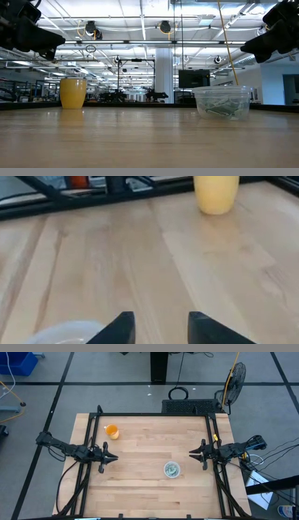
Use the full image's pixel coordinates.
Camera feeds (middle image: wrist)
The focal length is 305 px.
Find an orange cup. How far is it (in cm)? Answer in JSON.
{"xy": [215, 181], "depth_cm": 55.9}
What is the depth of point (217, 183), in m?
0.559
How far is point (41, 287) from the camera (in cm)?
45.6
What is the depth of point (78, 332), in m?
0.289
